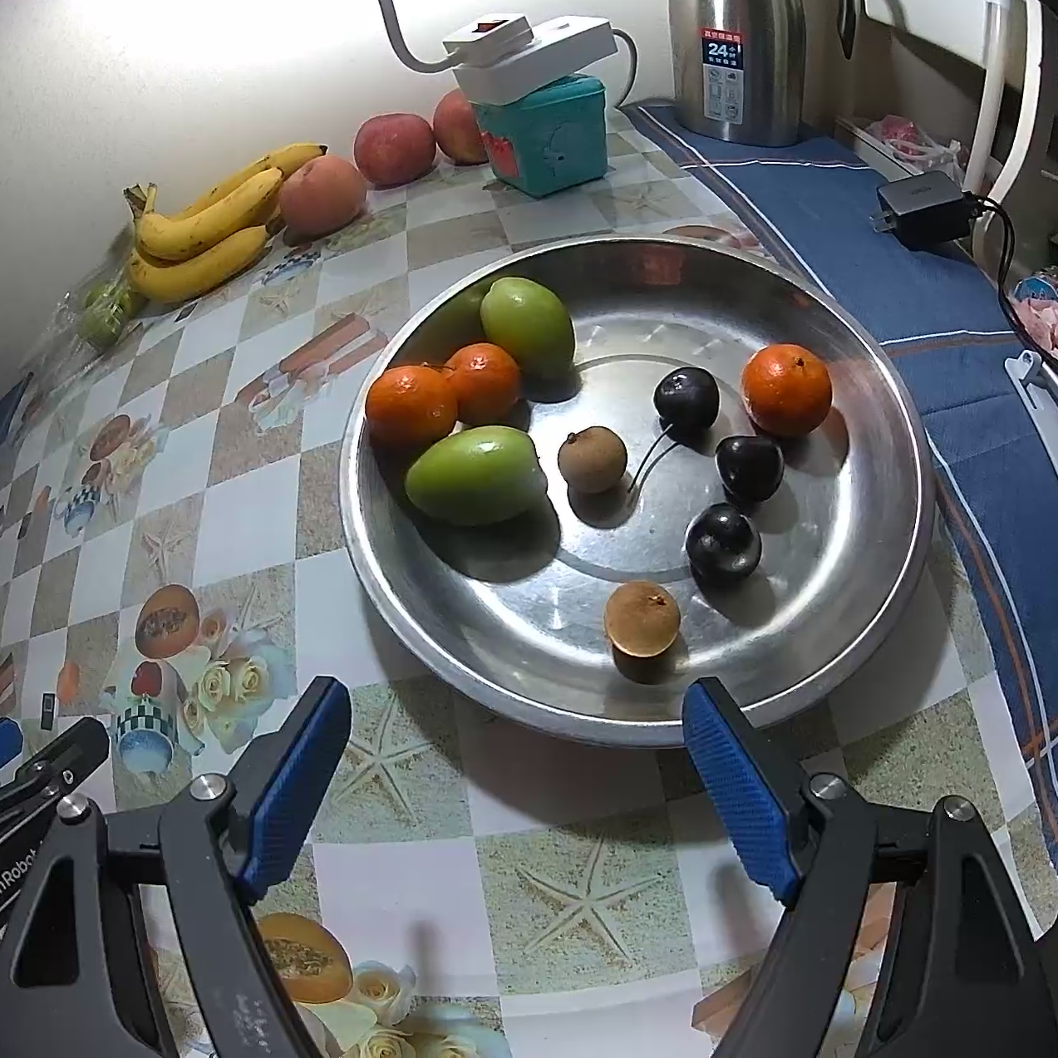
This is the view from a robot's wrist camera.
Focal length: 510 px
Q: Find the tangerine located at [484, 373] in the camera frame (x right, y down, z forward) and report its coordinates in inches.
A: (-0.5, -2.9, 8.0)
